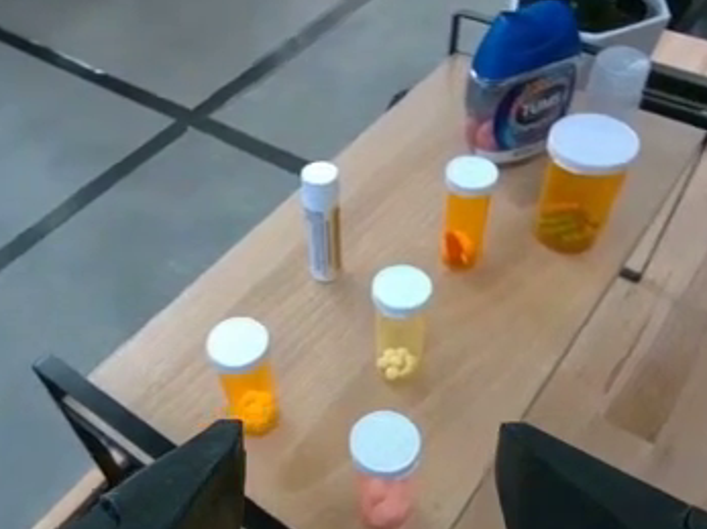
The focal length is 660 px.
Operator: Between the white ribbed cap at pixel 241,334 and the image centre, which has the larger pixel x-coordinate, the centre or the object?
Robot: the centre
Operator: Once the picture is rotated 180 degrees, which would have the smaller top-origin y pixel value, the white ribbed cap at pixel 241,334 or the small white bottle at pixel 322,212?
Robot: the white ribbed cap
